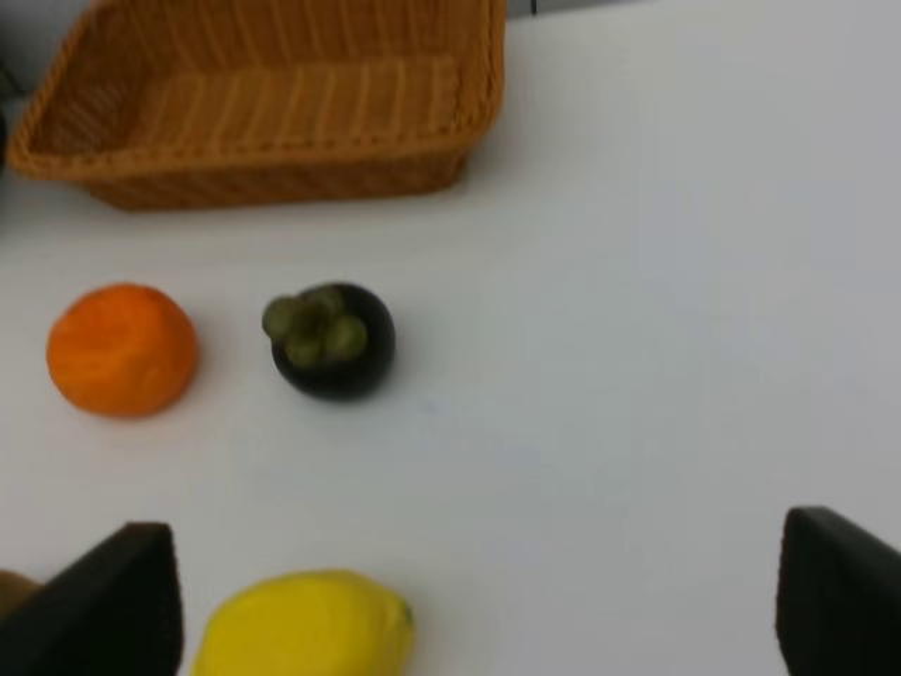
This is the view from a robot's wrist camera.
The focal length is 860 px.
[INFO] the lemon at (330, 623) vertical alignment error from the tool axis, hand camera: 0.143 m down
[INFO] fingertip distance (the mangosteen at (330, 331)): 0.290 m
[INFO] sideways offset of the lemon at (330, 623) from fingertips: 0.043 m left
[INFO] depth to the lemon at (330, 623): 0.314 m
